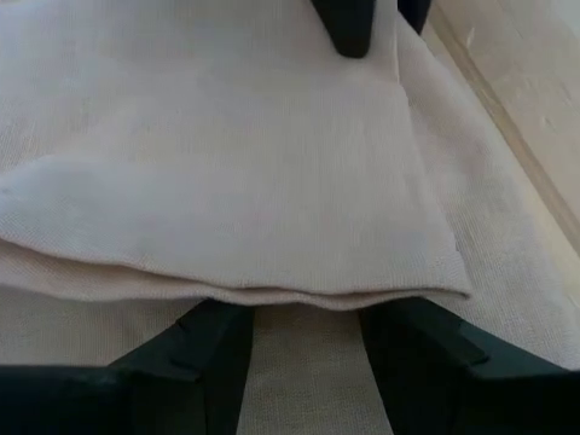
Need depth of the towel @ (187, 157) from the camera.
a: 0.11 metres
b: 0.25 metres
a
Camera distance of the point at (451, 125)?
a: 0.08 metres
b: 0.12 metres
b
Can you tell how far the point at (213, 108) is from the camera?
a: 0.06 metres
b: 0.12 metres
b
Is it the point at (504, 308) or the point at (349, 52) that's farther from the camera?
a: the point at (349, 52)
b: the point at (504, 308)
a
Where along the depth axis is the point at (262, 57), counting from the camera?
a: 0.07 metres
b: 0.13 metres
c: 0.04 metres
b
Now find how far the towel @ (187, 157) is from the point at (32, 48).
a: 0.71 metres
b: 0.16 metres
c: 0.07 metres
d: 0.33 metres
c
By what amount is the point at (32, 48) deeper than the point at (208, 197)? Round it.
0.02 metres.
